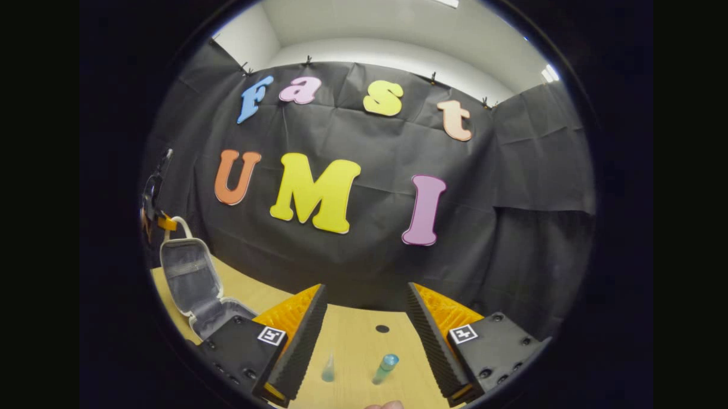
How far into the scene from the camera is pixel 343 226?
2.600ft

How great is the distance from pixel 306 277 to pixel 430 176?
0.744 metres

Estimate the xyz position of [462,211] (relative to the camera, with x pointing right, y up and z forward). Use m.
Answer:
(0.467, -0.025, 0.847)

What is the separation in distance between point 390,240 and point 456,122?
29.96 inches

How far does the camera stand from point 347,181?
31.69 inches

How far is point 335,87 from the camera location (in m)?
0.833

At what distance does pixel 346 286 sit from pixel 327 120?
2.780 ft

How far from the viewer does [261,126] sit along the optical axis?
78.2 cm

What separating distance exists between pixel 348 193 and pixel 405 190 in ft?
0.782

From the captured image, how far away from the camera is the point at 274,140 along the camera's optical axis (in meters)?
0.782

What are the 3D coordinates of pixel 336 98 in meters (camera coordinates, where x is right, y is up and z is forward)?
(-0.133, 0.593, 0.832)

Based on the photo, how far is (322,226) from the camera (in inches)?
30.87

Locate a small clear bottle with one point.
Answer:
[328,369]

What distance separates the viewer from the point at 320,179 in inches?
31.30

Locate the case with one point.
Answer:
[190, 280]

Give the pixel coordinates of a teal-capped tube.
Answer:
(385, 369)

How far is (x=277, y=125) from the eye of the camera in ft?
2.570
